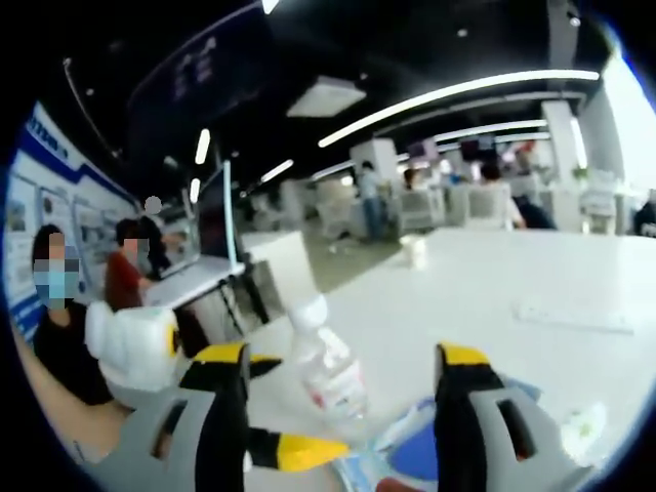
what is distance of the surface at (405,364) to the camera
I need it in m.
0.28
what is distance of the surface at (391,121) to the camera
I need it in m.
4.08
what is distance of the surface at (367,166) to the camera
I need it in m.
3.28
